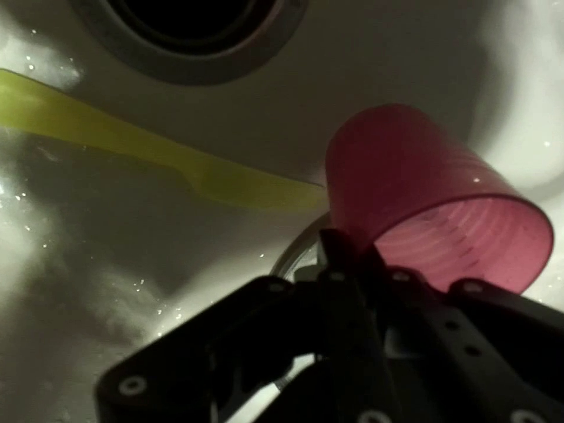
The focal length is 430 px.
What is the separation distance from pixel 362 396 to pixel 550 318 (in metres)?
0.063

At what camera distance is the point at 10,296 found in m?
0.196

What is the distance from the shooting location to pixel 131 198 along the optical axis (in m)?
0.214

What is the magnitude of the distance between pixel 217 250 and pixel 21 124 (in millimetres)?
112

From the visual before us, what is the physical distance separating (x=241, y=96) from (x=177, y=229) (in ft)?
0.251

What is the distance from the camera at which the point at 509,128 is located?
0.266m

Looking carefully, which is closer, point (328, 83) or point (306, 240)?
point (328, 83)

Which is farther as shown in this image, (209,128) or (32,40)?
(209,128)

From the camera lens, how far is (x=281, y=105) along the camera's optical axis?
0.726 ft

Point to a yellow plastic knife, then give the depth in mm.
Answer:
(120, 136), 202 mm

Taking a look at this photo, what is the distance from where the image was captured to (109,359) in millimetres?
225

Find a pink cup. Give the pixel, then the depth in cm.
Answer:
[395,158], 15.2 cm

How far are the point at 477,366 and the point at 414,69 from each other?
187 mm

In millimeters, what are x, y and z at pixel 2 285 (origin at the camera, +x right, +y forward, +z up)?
(-129, 194, -34)

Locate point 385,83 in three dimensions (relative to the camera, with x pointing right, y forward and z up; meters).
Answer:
(0.055, 0.233, 0.068)

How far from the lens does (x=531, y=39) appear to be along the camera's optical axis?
0.246 m

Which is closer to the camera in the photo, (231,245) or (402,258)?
(402,258)

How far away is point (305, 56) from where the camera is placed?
21.6 centimetres

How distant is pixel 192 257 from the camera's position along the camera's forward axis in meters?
0.234
